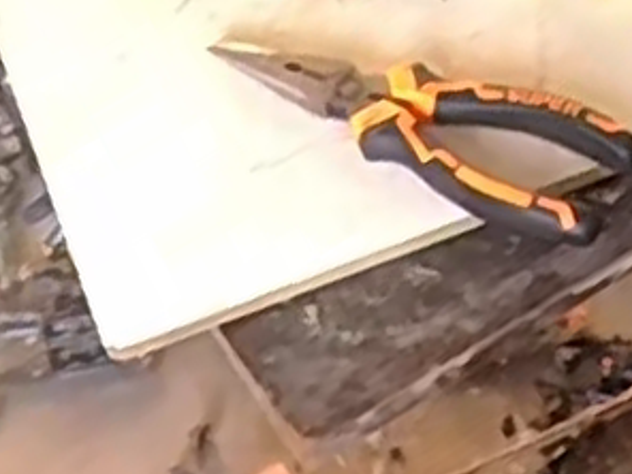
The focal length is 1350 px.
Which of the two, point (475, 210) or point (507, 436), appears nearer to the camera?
point (475, 210)

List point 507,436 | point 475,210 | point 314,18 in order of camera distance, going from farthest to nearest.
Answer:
point 507,436
point 314,18
point 475,210

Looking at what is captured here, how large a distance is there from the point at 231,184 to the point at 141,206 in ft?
0.103

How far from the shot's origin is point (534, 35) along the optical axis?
0.491m

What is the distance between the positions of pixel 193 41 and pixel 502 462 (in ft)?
1.471

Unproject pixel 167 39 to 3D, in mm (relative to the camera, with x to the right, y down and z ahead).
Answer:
(-55, -73, 503)

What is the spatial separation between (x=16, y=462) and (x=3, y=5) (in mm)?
441

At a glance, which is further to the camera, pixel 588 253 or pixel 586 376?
pixel 586 376

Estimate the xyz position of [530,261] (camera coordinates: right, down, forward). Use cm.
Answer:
(7.3, 0.8, 45.4)

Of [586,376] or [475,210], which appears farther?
[586,376]

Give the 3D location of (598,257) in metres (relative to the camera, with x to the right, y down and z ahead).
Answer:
(0.095, 0.007, 0.451)

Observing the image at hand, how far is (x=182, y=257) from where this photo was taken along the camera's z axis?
453mm

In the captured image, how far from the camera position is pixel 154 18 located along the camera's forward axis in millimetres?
511

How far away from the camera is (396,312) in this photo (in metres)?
0.449

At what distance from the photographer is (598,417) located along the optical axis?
2.807ft

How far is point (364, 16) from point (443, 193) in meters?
0.090

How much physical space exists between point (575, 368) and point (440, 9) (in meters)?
0.439

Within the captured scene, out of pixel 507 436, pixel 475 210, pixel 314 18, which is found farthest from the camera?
pixel 507 436

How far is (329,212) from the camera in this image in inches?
18.09

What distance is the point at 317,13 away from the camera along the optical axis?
50.8 centimetres

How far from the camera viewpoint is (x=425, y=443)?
0.869 metres

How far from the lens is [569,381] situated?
2.906 ft

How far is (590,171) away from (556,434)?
1.410 ft
